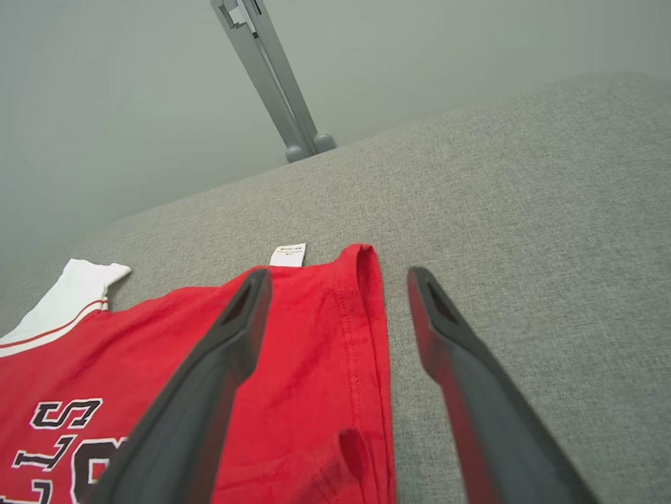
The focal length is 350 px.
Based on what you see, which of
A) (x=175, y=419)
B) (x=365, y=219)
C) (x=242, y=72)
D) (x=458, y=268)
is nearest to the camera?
(x=175, y=419)

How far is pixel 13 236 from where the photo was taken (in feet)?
2.51

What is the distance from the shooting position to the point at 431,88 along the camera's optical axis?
573 millimetres

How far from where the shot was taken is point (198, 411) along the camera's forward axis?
64 millimetres

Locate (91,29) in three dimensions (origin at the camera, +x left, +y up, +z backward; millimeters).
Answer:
(365, 334, -487)

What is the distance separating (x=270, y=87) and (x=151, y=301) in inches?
17.07

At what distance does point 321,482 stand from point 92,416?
0.18 meters

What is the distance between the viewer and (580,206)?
22.6 centimetres

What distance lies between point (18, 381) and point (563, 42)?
2.581 feet

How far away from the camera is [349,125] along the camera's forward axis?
62.4cm

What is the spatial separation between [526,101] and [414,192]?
156 mm

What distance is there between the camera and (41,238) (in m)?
0.78

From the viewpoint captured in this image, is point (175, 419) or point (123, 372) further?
point (123, 372)

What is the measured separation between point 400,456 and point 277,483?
0.204 ft

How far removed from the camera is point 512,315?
7.61 inches

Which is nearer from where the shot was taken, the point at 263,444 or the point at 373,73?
the point at 263,444

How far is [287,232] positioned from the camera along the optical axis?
298mm

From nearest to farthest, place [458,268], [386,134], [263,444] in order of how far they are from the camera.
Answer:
1. [263,444]
2. [458,268]
3. [386,134]

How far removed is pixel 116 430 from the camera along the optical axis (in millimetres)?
216

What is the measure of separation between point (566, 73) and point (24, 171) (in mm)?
1001

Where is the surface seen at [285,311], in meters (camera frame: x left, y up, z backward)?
(0.034, -0.041, -0.234)

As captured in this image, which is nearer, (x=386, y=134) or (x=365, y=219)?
(x=365, y=219)

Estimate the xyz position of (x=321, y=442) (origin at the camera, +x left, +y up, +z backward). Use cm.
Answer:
(0.7, -9.8, -17.6)
